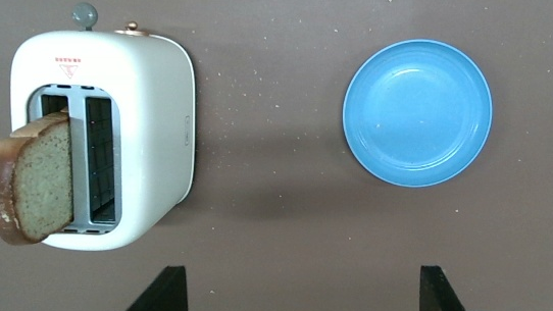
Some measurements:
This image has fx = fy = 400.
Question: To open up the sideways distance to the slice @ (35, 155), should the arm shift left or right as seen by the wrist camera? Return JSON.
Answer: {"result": "right"}

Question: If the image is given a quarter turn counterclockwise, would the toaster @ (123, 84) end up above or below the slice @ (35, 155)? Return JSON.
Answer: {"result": "above"}

